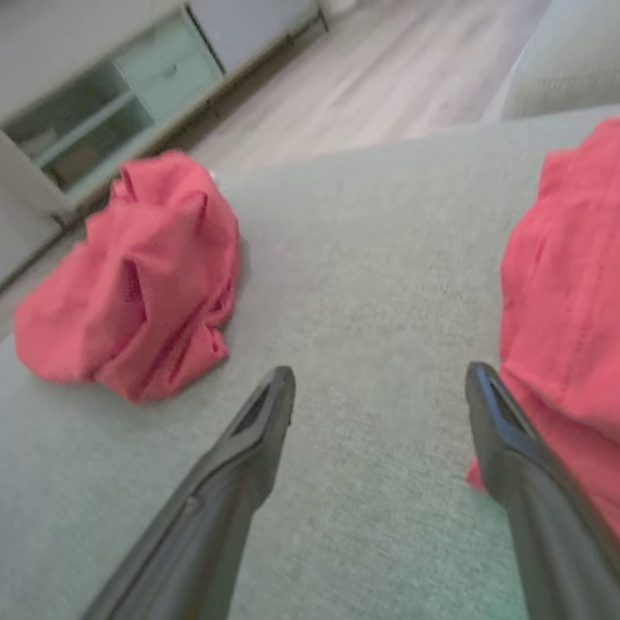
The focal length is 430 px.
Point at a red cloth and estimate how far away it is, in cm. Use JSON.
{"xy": [121, 317], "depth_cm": 20.9}
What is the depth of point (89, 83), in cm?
173.1
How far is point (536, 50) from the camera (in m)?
0.450
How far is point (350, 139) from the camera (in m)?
1.349
